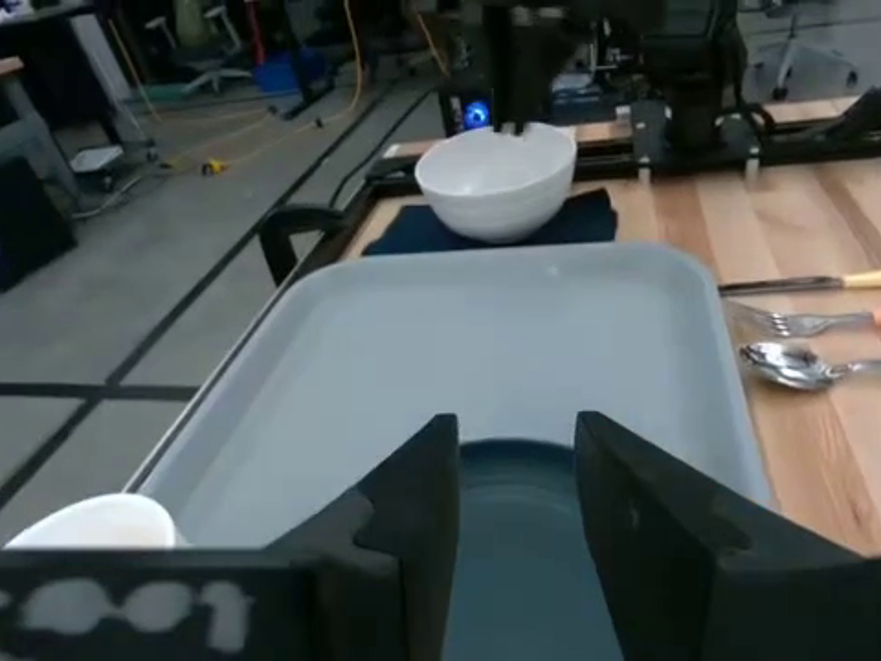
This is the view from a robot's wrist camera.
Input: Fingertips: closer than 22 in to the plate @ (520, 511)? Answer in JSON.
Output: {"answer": true}
